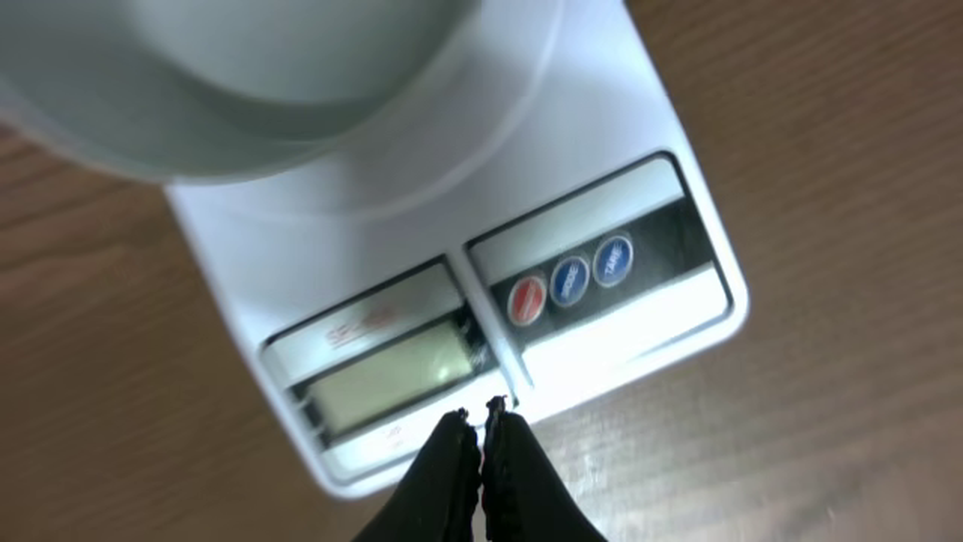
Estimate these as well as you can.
From where this photo was taken, how far away is the TARE button at <569, 276>?
1. 2.7in
2. 4.0in
3. 1.8in
4. 5.9in
Answer:
4. 5.9in
To grasp the TARE button at <569, 276>, what opening width is needed, in inches?
Answer:
0.5in
